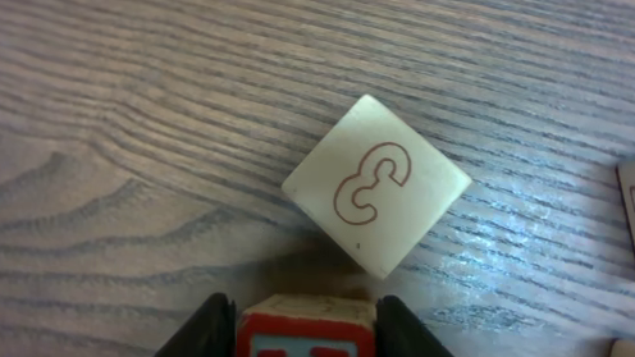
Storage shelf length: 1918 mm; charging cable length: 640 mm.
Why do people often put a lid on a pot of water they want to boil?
A lid keeps the heat in, so the water boils sooner.

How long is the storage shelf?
The storage shelf is 1918 mm long.

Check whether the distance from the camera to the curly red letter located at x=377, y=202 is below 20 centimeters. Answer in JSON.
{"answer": true}

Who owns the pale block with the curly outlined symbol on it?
I can't tell who owns that block from a photo.

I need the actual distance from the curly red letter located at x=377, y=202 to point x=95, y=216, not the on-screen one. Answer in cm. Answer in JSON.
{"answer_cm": 9.4}

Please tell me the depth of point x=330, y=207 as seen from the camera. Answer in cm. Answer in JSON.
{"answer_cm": 9.0}

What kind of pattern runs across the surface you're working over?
It has a wavy wood-grain pattern of darker lines.

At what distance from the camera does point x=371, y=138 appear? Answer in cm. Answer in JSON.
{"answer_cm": 9.1}

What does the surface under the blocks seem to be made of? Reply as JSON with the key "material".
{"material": "wood or a wood-look laminate"}

